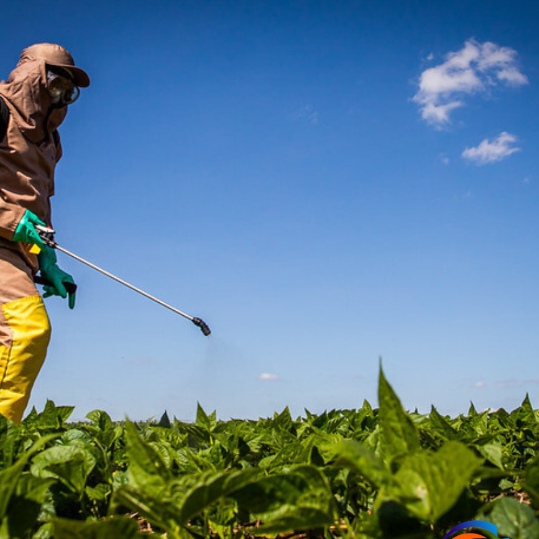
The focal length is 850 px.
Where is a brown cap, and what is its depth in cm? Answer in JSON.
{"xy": [55, 60], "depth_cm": 330.5}
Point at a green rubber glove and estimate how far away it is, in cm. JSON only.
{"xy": [56, 277], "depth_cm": 360.9}
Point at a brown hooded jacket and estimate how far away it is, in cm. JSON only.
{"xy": [9, 159], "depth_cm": 319.7}
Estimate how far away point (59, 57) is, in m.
3.32
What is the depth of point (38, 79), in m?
3.23
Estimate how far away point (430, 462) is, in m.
1.59
